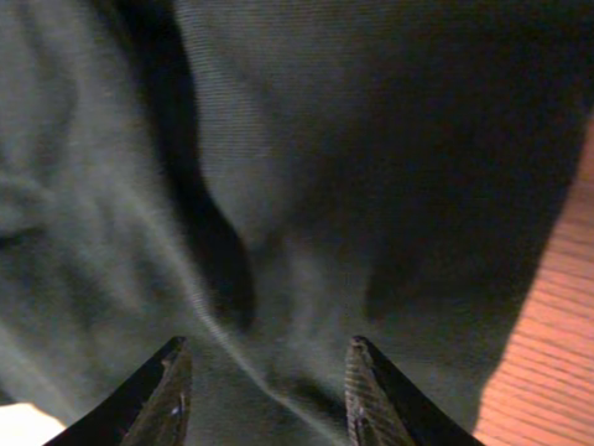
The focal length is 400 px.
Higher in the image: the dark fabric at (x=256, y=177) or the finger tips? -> the dark fabric at (x=256, y=177)
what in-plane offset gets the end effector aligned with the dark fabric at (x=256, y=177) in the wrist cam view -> 0.2 inches to the left; 1.2 inches up
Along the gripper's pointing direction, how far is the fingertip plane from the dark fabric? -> about 2.0 inches
